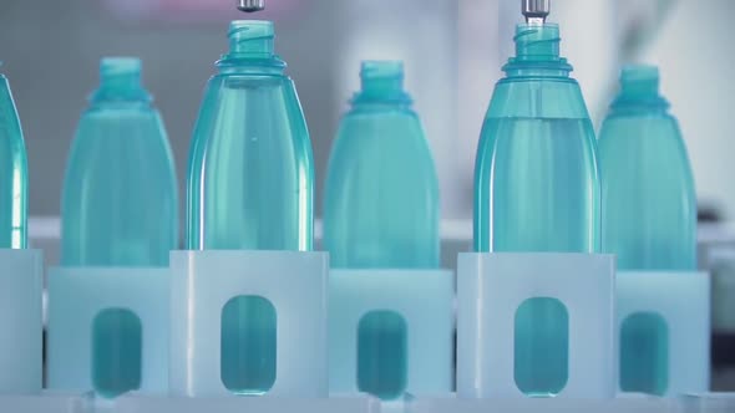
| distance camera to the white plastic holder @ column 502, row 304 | 844 millimetres. |
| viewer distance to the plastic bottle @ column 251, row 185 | 872 millimetres. |
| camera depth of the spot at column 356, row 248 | 998 millimetres. |
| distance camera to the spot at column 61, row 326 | 936 millimetres. |
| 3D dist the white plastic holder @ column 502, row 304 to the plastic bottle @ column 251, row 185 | 144 millimetres. |
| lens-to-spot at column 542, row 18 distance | 893 millimetres. |
